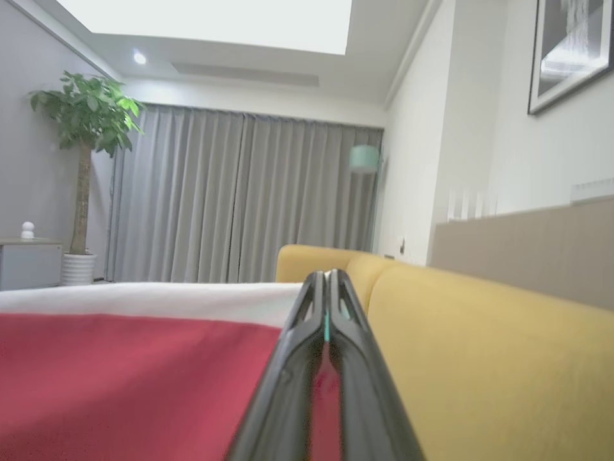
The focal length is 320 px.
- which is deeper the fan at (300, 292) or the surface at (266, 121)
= not in frame
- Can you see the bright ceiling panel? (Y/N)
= Y
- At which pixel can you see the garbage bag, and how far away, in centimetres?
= no garbage bag in this image
